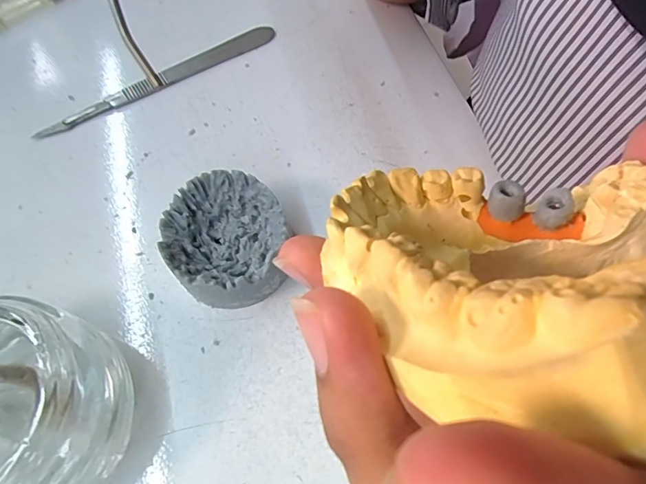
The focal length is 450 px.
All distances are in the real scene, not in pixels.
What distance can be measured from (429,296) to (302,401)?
0.125 m

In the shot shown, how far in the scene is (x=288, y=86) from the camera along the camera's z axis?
0.805 ft

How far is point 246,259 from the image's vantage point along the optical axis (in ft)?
0.626

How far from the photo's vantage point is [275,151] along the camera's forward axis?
226 millimetres

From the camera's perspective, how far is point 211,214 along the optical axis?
194 millimetres

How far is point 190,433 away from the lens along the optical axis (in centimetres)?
16.8

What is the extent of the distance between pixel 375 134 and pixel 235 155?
2.85 inches

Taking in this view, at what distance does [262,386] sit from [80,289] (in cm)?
9.2

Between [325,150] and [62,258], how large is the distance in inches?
5.21

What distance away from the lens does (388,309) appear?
0.071m

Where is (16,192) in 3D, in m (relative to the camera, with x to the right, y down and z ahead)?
(-0.149, -0.024, 0.218)

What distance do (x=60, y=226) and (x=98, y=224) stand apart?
0.69 inches

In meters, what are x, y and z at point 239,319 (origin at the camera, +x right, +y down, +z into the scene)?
(-0.035, 0.033, 0.188)

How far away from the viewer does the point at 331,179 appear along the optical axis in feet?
0.714

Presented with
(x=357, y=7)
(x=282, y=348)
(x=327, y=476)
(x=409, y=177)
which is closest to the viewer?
(x=409, y=177)

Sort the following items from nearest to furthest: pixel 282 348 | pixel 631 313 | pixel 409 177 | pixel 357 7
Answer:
pixel 631 313
pixel 409 177
pixel 282 348
pixel 357 7

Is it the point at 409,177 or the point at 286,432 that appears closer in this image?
the point at 409,177

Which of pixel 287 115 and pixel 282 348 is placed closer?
pixel 282 348

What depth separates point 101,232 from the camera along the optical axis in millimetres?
207

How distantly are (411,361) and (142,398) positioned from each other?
14.7 centimetres

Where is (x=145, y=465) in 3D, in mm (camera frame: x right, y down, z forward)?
(-65, 82, 164)

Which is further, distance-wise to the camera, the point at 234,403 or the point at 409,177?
the point at 234,403

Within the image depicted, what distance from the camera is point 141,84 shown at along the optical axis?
24.5 centimetres
